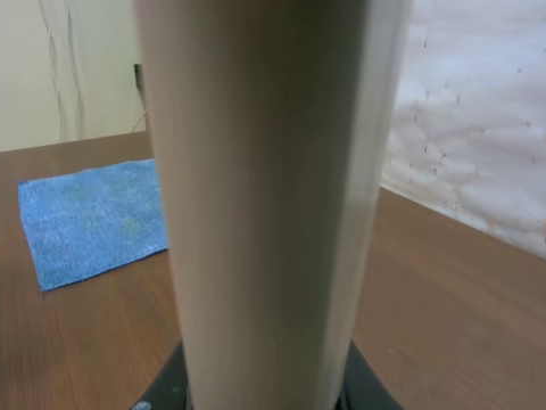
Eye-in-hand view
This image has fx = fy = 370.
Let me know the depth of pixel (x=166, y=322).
It's roughly 32.8 centimeters from the lens.
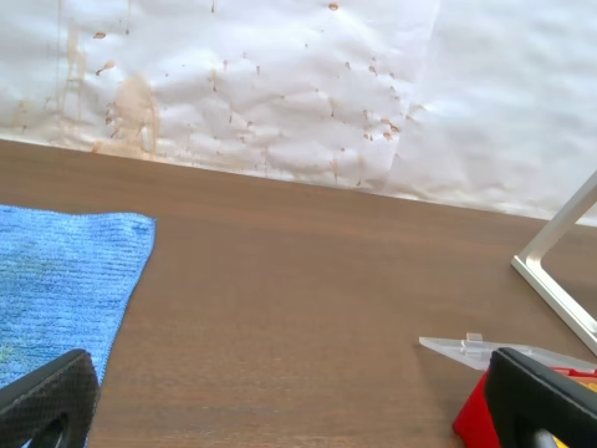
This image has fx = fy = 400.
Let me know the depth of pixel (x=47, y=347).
It's roughly 27.7 centimeters from the lens.
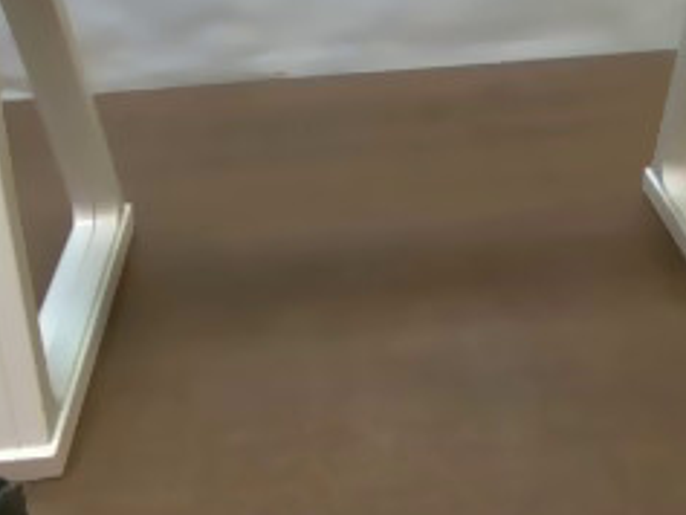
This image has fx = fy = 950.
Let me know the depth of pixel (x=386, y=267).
It's roughly 43.9 centimeters from the lens.
